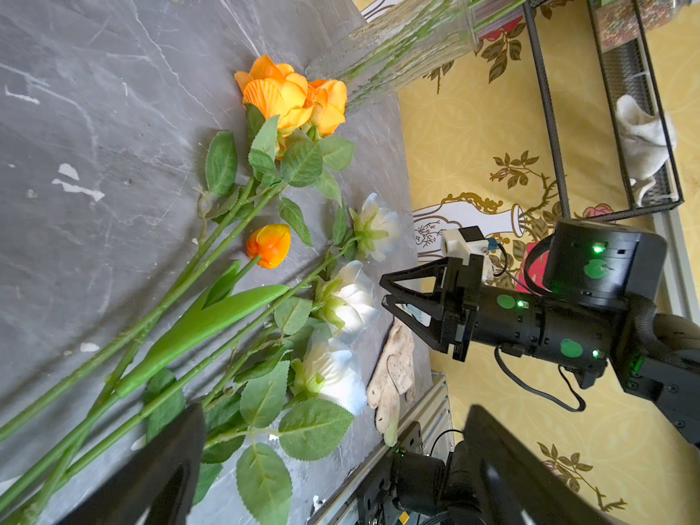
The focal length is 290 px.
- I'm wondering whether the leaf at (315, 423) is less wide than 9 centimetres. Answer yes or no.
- Yes
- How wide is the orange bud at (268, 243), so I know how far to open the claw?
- 3.3 centimetres
